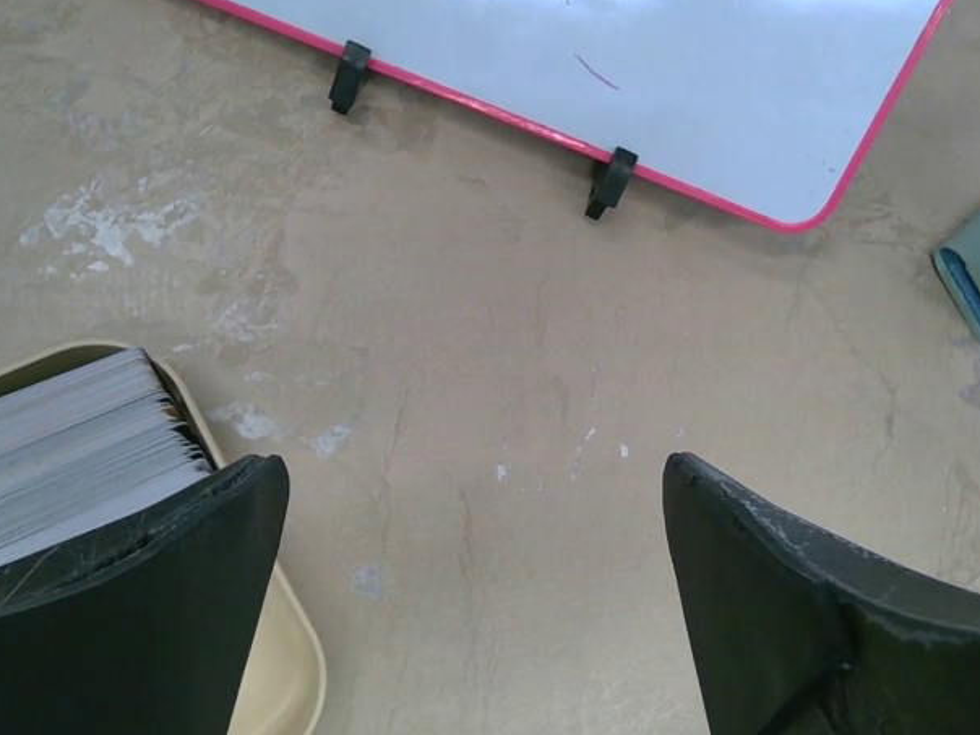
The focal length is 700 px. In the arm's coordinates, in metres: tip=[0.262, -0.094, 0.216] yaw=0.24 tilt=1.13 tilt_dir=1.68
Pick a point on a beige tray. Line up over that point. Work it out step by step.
Beige tray: at (281, 695)
Where the gripper would land: (374, 516)
Offset right in the image ≈ -0.037 m
Offset up in the image ≈ -0.079 m
Image right, in the arm's axes = (cos(yaw), sin(yaw)) = (cos(0.24), sin(0.24)) = (0.971, 0.238)
Image up, in the arm's axes = (-sin(yaw), cos(yaw)) = (-0.238, 0.971)
Move = offset right × image right + offset up × image up = -0.037 × (0.971, 0.238) + (-0.079) × (-0.238, 0.971) = (-0.017, -0.086) m
Goal = tip + move = (0.262, -0.094) + (-0.017, -0.086) = (0.245, -0.180) m
Length of the move = √((-0.017)² + (-0.086)²) = 0.088 m
Lined up to begin with (within 0.02 m)? 0.088 ≥ 0.02, so no
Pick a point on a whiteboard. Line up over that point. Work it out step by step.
Whiteboard: at (719, 62)
Where the gripper would land: (374, 516)
Offset right in the image ≈ 0.154 m
Offset up in the image ≈ 0.227 m
Image right, in the arm's axes = (cos(yaw), sin(yaw)) = (cos(0.24), sin(0.24)) = (0.971, 0.238)
Image up, in the arm's axes = (-sin(yaw), cos(yaw)) = (-0.238, 0.971)
Move = offset right × image right + offset up × image up = 0.154 × (0.971, 0.238) + 0.227 × (-0.238, 0.971) = (0.096, 0.257) m
Goal = tip + move = (0.262, -0.094) + (0.096, 0.257) = (0.358, 0.163) m
Length of the move = √(0.096² + 0.257²) = 0.274 m
Lined up to begin with (within 0.02 m)? 0.274 ≥ 0.02, so no
